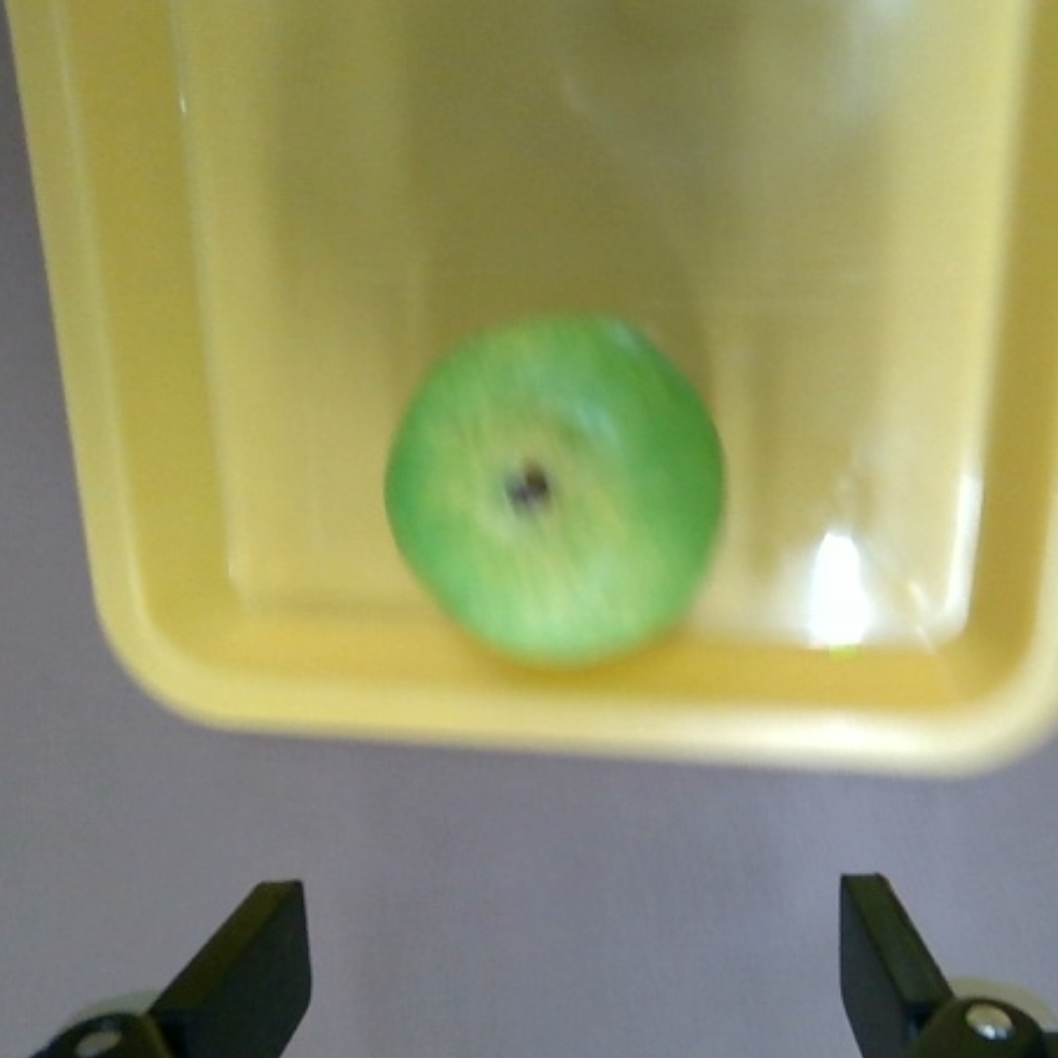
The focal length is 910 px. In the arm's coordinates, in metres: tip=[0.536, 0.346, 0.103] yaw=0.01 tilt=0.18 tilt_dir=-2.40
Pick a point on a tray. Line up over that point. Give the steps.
Tray: pixel (582, 727)
Going straight down, the gripper lands at: (628, 725)
Error right in the image ≈ -0.013 m
Error up in the image ≈ -0.001 m
Image right, in the arm's axes = (cos(yaw), sin(yaw)) = (cos(0.01), sin(0.01)) = (1.000, 0.010)
Image up, in the arm's axes = (-sin(yaw), cos(yaw)) = (-0.010, 1.000)
Move = error right × image right + error up × image up = -0.013 × (1.000, 0.010) + (-0.001) × (-0.010, 1.000) = (-0.013, -0.001) m
Target = tip + move = (0.536, 0.346) + (-0.013, -0.001) = (0.523, 0.345) m
Length of the move = √((-0.013)² + (-0.001)²) = 0.013 m
Already lined up (within 0.02 m)? 0.013 < 0.02, so yes
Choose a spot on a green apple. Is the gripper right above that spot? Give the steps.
Green apple: pixel (554, 489)
Going straight down, the gripper lands at: (628, 725)
Error right in the image ≈ -0.008 m
Error up in the image ≈ 0.069 m
Image right, in the arm's axes = (cos(yaw), sin(yaw)) = (cos(0.01), sin(0.01)) = (1.000, 0.010)
Image up, in the arm's axes = (-sin(yaw), cos(yaw)) = (-0.010, 1.000)
Move = error right × image right + error up × image up = -0.008 × (1.000, 0.010) + 0.069 × (-0.010, 1.000) = (-0.009, 0.069) m
Target = tip + move = (0.536, 0.346) + (-0.009, 0.069) = (0.527, 0.415) m
Length of the move = √((-0.009)² + 0.069²) = 0.070 m
Lined up (within 0.02 m)? 0.070 ≥ 0.02, so no
